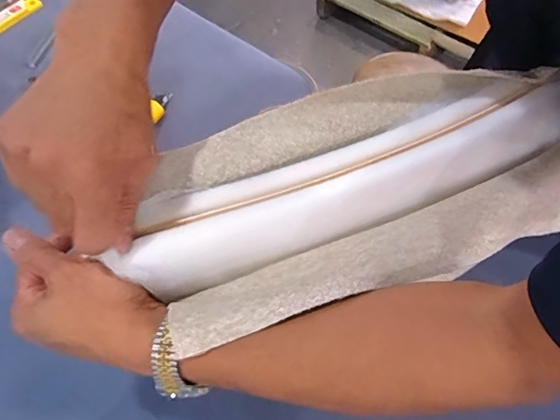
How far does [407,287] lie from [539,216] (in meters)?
0.168

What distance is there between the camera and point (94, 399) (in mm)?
460

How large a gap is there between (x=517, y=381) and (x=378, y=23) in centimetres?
180.5

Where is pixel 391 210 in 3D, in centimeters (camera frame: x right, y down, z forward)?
(8.7, 0.1, 34.1)

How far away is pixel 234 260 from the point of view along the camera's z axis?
32.4 cm

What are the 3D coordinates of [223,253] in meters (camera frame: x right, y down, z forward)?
(-0.038, 0.030, 0.319)

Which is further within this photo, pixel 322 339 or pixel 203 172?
pixel 203 172

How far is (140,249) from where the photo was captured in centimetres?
30.9

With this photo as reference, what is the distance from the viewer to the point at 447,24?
169.2 cm

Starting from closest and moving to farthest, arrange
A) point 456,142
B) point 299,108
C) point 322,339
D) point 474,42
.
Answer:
point 322,339
point 456,142
point 299,108
point 474,42

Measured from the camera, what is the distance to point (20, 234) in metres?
0.338

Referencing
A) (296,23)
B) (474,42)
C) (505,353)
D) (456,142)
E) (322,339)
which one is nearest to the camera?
(505,353)

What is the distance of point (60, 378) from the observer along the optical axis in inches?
18.26

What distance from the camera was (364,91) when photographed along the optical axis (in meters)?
0.359

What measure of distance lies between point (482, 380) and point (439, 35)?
1.734 meters

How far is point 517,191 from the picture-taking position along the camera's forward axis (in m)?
0.341

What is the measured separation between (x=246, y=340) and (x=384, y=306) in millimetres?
86

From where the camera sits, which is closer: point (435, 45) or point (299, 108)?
point (299, 108)

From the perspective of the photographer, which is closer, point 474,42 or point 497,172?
point 497,172

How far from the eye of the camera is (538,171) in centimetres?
35.9

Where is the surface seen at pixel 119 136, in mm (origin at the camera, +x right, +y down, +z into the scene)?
(-94, -44, 281)

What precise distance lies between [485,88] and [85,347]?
1.161 feet

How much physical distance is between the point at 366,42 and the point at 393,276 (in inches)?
67.51
